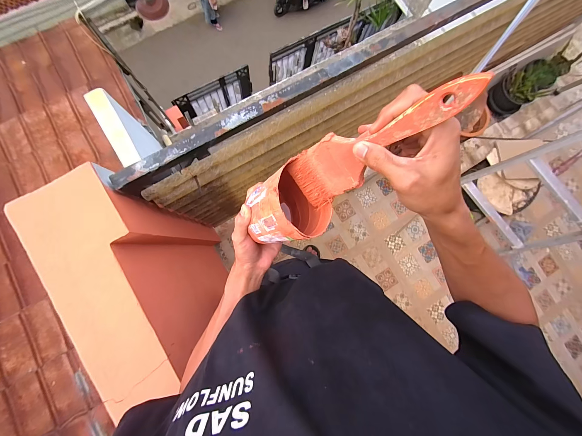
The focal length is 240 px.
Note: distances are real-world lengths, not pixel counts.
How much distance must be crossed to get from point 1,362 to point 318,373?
2394mm

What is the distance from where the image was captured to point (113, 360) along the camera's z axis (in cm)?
47.6

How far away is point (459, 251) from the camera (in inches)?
10.74

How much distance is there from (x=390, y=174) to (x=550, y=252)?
213.4 cm

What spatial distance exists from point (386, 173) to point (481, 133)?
1.742 metres

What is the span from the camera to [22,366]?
153.9 cm

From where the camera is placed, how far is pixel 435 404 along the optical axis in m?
0.197

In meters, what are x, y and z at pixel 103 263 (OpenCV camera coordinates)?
(-0.376, 0.092, 0.491)

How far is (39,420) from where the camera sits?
147.4 centimetres

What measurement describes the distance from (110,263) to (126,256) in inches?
1.17

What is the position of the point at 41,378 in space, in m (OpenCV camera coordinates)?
(-1.571, 1.012, 1.541)

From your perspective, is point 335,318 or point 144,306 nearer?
point 335,318

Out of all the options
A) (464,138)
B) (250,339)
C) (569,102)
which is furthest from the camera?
(569,102)

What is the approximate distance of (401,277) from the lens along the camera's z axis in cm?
153.5

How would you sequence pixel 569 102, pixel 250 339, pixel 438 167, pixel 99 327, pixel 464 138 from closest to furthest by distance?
pixel 438 167 → pixel 250 339 → pixel 99 327 → pixel 464 138 → pixel 569 102

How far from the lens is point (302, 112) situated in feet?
2.214

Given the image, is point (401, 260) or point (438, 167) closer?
point (438, 167)

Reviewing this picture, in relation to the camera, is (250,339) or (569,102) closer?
(250,339)

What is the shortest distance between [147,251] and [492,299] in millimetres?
644

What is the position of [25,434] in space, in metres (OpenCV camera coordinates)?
(-1.567, 1.278, 1.444)

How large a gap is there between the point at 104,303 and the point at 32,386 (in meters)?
1.829

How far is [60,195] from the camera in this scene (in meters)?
0.504

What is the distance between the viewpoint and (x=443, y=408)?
0.637 feet
